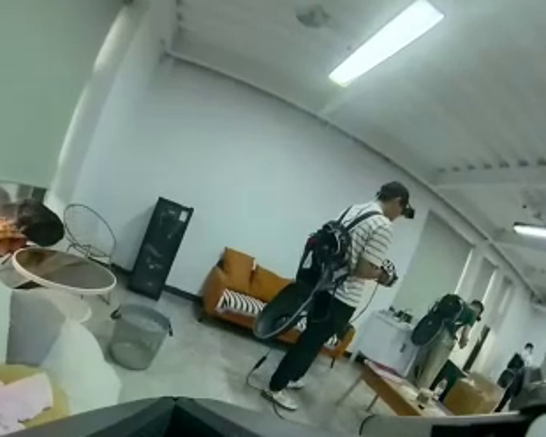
* **point (53, 118) camera distance:** 140 cm
* **point (305, 164) camera distance:** 344 cm
* **point (50, 348) camera distance:** 68 cm
